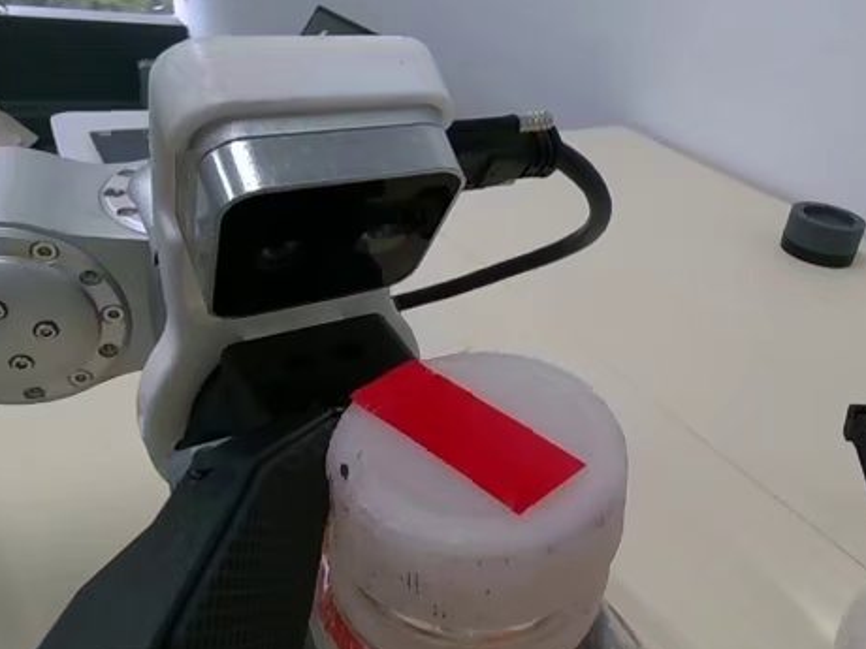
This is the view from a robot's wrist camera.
Q1. Confirm or deny: the small dark round cap seen at (823,236) is wider than 1 inch.
A1. yes

Q2. What's the camera's distance to the small dark round cap seen at (823,236)?
A2. 23.6 inches

Q3. Give the depth of the red strip seen at (481,443) relative to the camera.
A3. 3.9 inches

